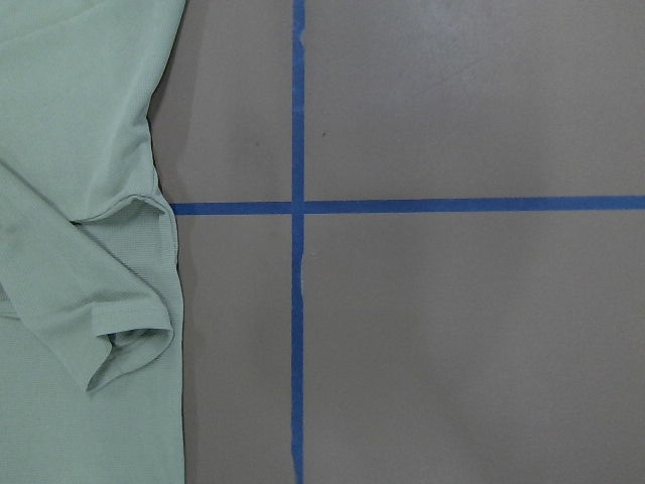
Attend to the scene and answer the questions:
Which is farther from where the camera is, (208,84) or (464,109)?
(208,84)

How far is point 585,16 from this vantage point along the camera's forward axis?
0.330 meters

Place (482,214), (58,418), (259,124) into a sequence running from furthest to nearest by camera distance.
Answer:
(58,418) → (259,124) → (482,214)

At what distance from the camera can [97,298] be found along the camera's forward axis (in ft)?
1.274

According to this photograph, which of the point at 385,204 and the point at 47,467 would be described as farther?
the point at 47,467

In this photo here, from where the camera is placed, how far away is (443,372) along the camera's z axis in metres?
0.347

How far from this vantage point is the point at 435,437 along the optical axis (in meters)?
0.348

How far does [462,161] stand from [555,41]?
107 millimetres

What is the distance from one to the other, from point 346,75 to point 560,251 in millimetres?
206

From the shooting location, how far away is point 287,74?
0.368m

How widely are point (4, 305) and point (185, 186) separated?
19.9 centimetres

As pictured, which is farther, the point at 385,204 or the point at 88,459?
the point at 88,459

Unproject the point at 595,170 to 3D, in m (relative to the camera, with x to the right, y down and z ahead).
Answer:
(0.192, -0.049, 0.329)

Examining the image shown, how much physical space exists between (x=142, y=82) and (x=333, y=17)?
16.2 cm

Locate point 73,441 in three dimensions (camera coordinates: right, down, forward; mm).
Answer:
(-214, 172, 397)

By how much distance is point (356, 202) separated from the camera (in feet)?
1.175

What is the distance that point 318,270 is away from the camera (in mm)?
363

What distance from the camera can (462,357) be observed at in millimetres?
345

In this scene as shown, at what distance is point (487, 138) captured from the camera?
0.342 metres

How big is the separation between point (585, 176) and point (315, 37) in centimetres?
22.5

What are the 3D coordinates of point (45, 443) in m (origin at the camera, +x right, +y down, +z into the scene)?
(-0.240, 0.175, 0.401)

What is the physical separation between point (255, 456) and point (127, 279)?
0.580 feet

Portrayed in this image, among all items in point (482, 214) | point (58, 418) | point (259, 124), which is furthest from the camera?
point (58, 418)
